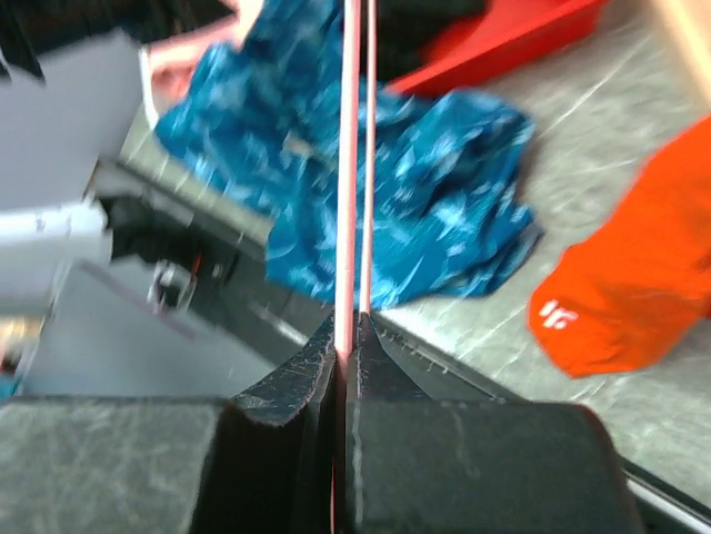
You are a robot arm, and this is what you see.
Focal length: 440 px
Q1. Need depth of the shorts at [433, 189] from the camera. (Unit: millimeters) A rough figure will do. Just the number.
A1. 482

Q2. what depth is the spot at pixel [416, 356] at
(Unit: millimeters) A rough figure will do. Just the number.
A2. 507

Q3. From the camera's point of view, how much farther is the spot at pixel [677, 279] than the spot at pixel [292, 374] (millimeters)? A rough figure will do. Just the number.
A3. 125

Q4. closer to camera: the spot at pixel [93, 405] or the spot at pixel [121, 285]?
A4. spot at pixel [93, 405]

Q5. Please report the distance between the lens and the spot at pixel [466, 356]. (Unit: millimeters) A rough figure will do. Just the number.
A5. 486

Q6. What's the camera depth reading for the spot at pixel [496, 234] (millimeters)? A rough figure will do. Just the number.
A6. 439

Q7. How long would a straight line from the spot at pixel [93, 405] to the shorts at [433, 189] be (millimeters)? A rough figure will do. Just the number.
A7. 469

